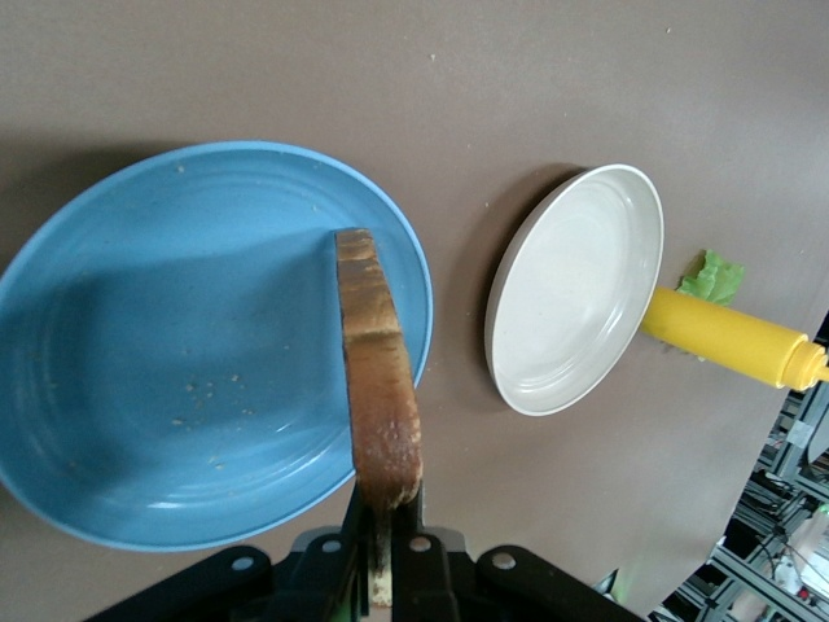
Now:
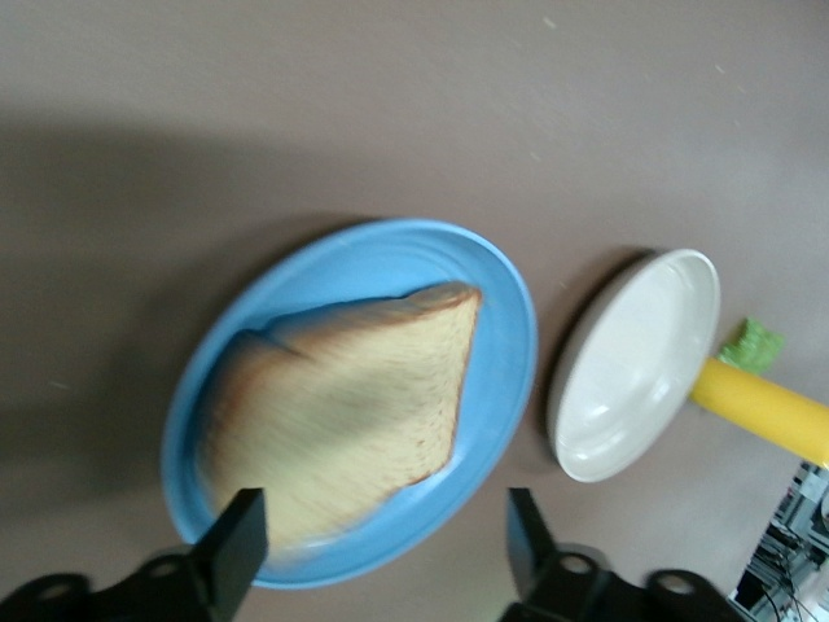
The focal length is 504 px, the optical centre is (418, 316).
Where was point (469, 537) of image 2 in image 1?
hidden
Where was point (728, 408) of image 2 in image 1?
[683, 337]
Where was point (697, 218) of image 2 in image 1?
[634, 137]
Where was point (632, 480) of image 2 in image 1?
[596, 420]
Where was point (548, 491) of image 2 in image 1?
[501, 430]
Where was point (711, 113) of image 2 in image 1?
[637, 18]
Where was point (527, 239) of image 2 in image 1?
[437, 152]
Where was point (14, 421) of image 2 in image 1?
out of view
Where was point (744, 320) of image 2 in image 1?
[702, 252]
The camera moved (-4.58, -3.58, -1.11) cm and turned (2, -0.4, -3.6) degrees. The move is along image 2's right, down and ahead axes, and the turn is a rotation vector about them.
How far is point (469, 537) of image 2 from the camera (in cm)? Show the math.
Same point in image 1: hidden, so can't triangulate
Depth ≈ 38.7 cm
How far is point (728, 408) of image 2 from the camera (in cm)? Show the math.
Same point in image 1: (683, 337)
Lens distortion: small
Without the rotation = (683, 337) rotated by (-2, 0.4, 3.6) degrees = (686, 372)
Disparity in x = 686 - 728 = -42 px
Pixels from centre = 686 - 418 = 268 px
Depth = (focal length * move right - pixels from centre * move ahead) / disparity = (504 * (-4.58) - 268 * (-1.11)) / (-42) = (-2308.32 - (-297.48)) / (-42) = -2010.84 / (-42) = 47.9 cm
